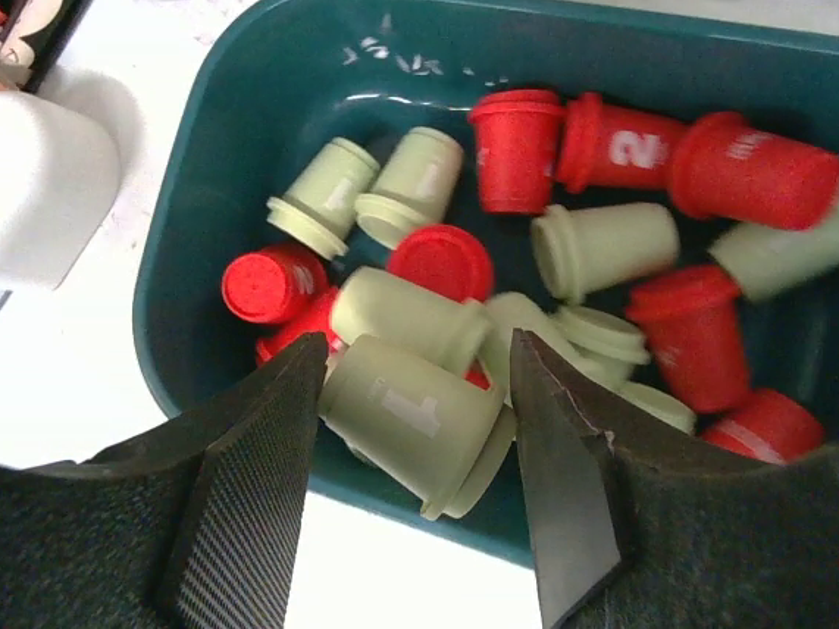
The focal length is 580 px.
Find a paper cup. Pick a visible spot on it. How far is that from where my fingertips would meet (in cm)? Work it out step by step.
Where the fingertips would meet: at (396, 350), depth ≈ 14.9 cm
Paper cup: at (315, 210), depth ≈ 22.1 cm
Ahead = object depth - fingertip depth = 22.1 - 14.9 = 7.2 cm
Right of the fingertips ≈ -3.4 cm
Down from the fingertips ≈ -4.4 cm
Total distance = √(ahead² + right² + down²) = √(7.2² + (-3.4)² + (-4.4)²) = 9.1 cm
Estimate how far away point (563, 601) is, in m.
0.092
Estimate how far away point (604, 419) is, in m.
0.088
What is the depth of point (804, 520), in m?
0.038
